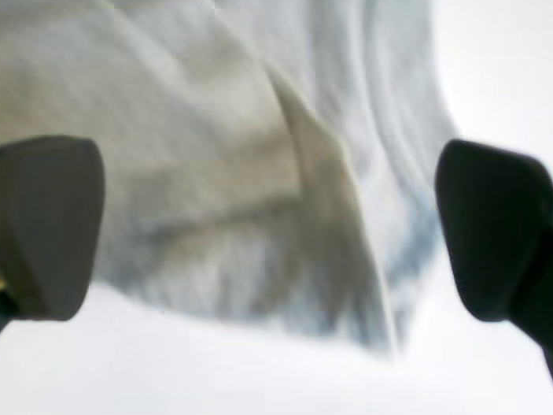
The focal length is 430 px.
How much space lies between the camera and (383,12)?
0.579ft

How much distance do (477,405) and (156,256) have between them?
144 millimetres

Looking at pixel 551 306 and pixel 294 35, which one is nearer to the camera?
pixel 551 306

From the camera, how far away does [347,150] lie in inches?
6.99

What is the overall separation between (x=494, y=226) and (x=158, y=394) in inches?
6.35

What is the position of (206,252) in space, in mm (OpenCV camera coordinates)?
(-29, 18, 178)

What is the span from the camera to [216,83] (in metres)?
0.180

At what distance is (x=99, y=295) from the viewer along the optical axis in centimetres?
18.7

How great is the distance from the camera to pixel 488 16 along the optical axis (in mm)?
175

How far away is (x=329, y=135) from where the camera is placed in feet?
0.582

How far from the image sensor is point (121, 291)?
18.2 cm

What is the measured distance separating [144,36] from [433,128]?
0.128m

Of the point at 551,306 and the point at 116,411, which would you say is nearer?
the point at 551,306

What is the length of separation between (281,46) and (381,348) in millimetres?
131

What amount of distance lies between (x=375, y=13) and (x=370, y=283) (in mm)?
111

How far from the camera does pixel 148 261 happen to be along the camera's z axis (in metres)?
0.180

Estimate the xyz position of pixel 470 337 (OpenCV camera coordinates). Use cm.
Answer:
(7.8, 5.2, 17.7)

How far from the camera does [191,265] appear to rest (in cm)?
17.9

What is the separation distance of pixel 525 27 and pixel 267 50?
106 millimetres

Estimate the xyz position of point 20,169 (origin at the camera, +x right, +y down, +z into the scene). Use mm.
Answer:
(-41, -6, 67)

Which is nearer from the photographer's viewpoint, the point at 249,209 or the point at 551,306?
the point at 551,306
